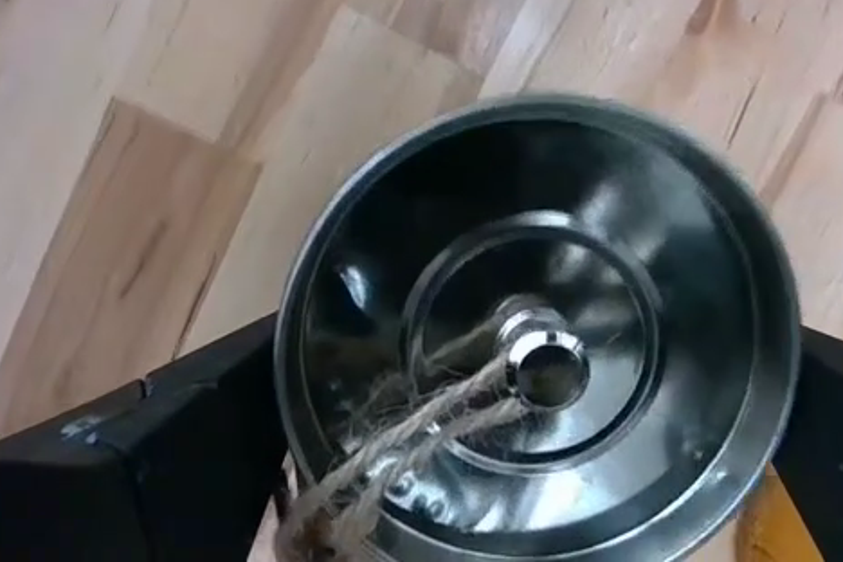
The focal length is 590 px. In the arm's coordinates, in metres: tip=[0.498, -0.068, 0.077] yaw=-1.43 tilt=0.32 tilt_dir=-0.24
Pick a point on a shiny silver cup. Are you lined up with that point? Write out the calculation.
Shiny silver cup: at (535, 337)
Where the gripper would land: (521, 343)
Gap right in the picture ~ -0.004 m
Gap up in the picture ~ 0.008 m
Picture right, in the arm's axes = (cos(yaw), sin(yaw)) = (cos(-1.43), sin(-1.43)) = (0.140, -0.990)
Picture up, in the arm's axes = (-sin(yaw), cos(yaw)) = (0.990, 0.140)
Move = gap right * picture right + gap up * picture up = -0.004 * (0.140, -0.990) + 0.008 * (0.990, 0.140) = (0.007, 0.005) m
Goal = tip + move = (0.498, -0.068) + (0.007, 0.005) = (0.505, -0.063) m
Distance to move = sqrt(0.007**2 + 0.005**2) = 0.009 m
Lined up (within 0.02 m)? 0.009 < 0.02, so yes
